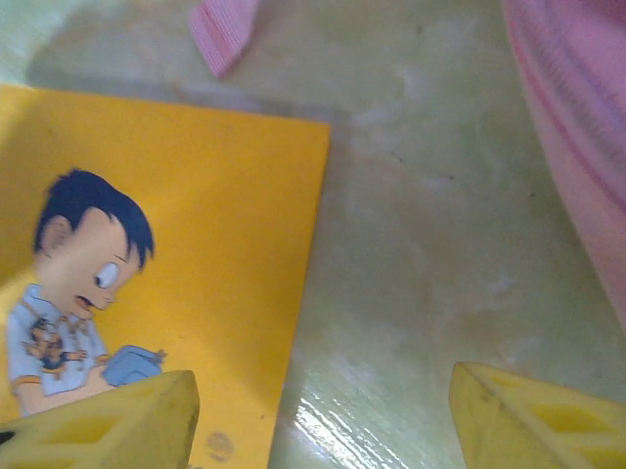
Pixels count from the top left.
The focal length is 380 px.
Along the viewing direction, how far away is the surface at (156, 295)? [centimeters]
Depth: 13 cm.
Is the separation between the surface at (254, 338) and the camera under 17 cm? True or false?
true
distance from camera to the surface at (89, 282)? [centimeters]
14 cm or so.
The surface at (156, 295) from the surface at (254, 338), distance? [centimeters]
Around 4 cm, point to point.
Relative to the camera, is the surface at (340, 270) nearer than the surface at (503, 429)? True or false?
false
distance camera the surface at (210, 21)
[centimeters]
13 cm from the camera.
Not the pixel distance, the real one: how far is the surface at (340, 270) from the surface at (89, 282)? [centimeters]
I get 9 cm.
